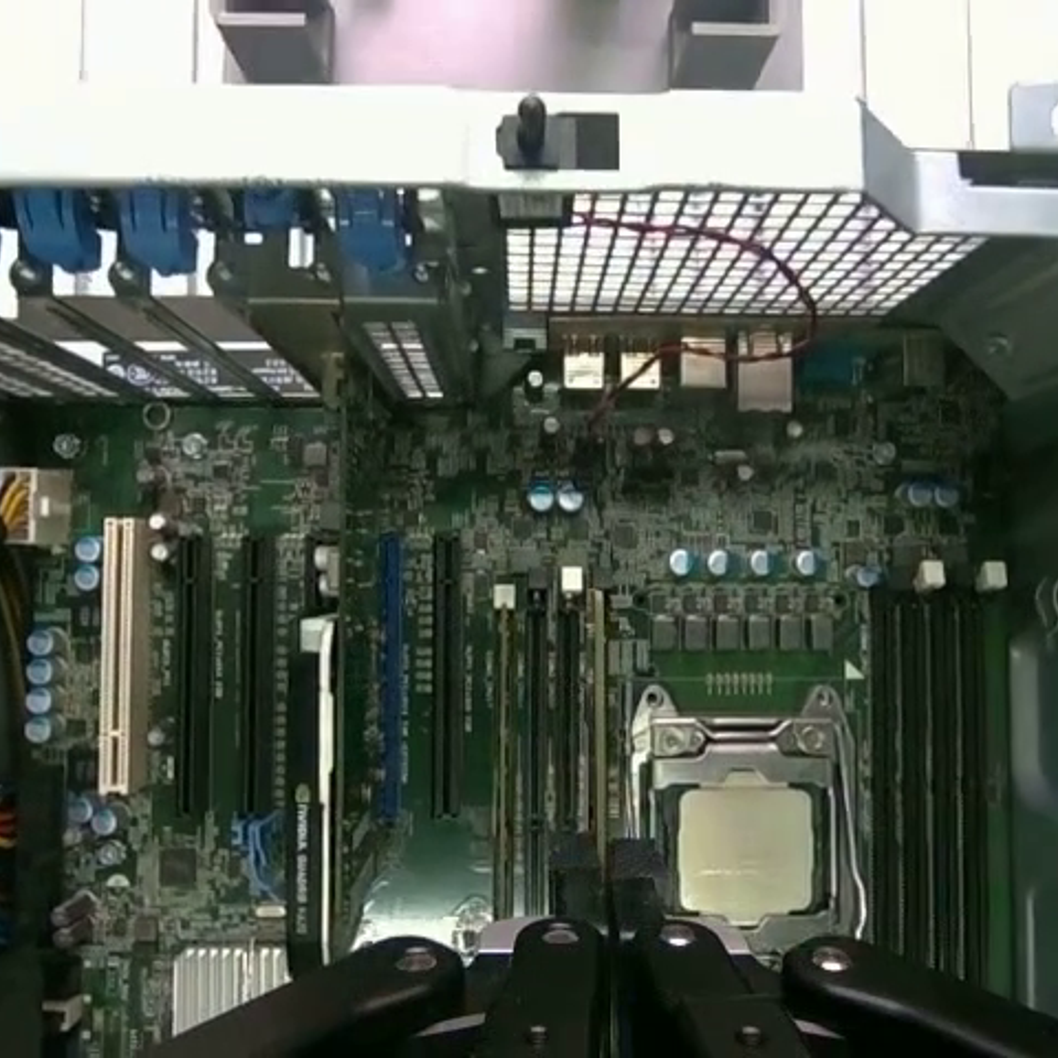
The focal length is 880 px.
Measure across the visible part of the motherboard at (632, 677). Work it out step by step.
Real size ~ 31.7 cm
Edges: (26, 725), (1002, 648)
Apparent size = sqrt((1002 - 26)**2 + (725 - 648)**2) = 979 px
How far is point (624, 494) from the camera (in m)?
0.289
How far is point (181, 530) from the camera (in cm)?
28.3
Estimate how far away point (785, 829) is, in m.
0.279
